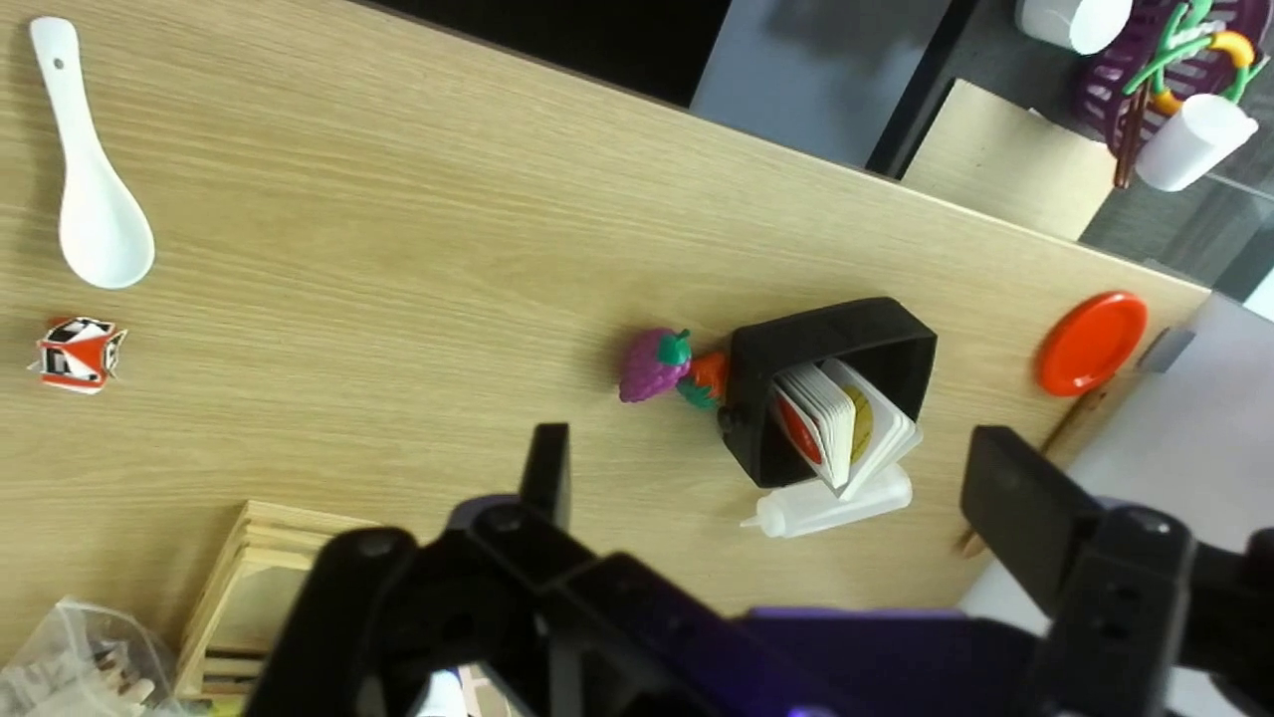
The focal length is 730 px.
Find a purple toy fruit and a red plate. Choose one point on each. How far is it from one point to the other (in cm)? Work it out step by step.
Purple toy fruit: at (657, 364), depth: about 57.6 cm
Red plate: at (1095, 337), depth: about 80.9 cm
Offset across the image: about 49.3 cm
Depth offset = 80.9 - 57.6 = 23.3 cm
Distance = sqrt(offset across the image^2 + depth offset^2) = sqrt(49.3^2 + 23.3^2) = 54.5 cm
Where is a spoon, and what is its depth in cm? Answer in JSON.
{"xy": [104, 230], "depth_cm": 41.3}
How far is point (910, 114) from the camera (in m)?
0.898
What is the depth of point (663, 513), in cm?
74.1
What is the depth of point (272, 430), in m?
0.539
